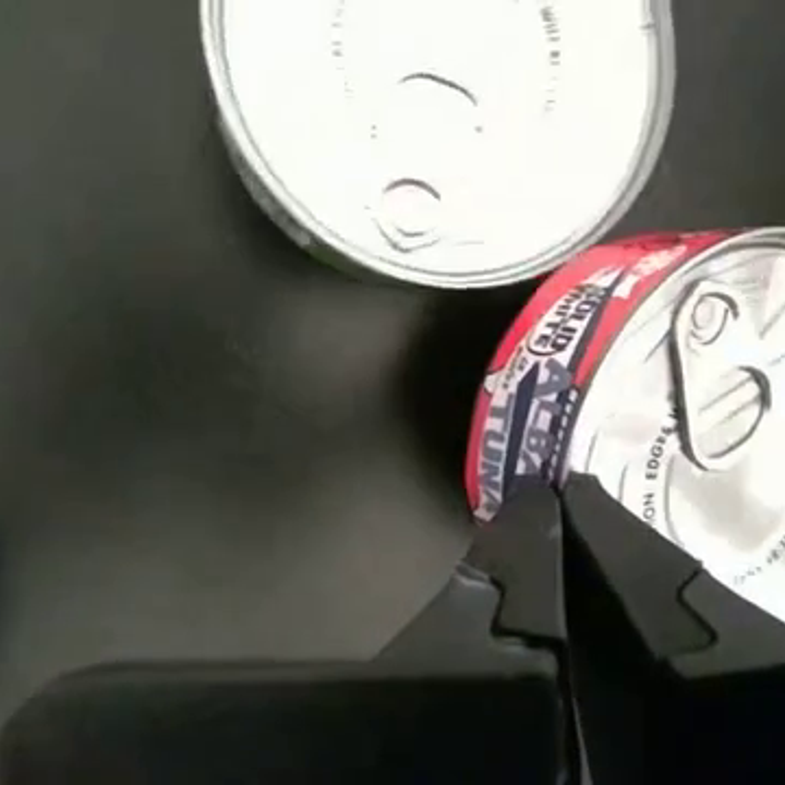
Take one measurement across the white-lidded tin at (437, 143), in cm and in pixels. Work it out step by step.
Real size ≈ 8.1 cm
Opposite edges: (230, 143), (659, 143)
Apparent size = 659 − 230 = 429 px
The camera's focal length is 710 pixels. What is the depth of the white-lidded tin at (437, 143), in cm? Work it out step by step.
Depth = focal length × real size / apparent size = 710 × 8.1 / 429 = 13.4 cm
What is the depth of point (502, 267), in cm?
13.5
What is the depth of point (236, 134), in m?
0.11
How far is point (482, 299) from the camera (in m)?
0.17
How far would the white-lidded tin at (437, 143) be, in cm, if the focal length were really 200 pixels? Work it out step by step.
Depth = focal length × real size / apparent size = 200 × 8.1 / 429 = 3.8 cm
